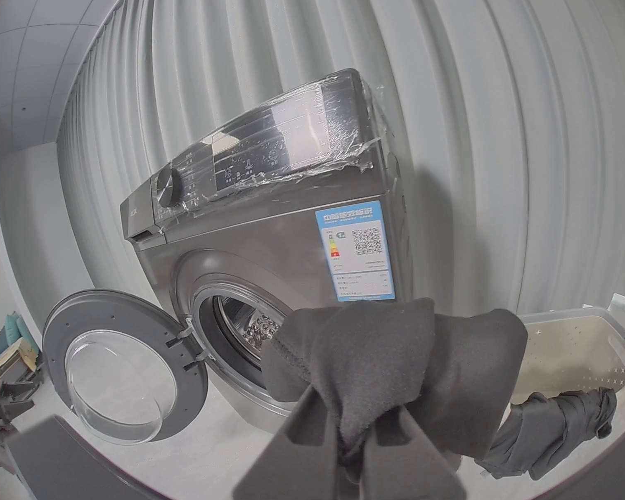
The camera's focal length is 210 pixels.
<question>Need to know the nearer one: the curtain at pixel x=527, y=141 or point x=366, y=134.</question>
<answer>point x=366, y=134</answer>
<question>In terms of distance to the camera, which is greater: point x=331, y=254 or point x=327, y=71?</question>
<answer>point x=327, y=71</answer>
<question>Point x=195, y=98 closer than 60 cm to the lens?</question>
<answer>no</answer>
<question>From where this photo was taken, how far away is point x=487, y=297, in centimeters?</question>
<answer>68.4</answer>
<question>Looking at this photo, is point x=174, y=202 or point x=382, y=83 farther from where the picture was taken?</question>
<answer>point x=382, y=83</answer>
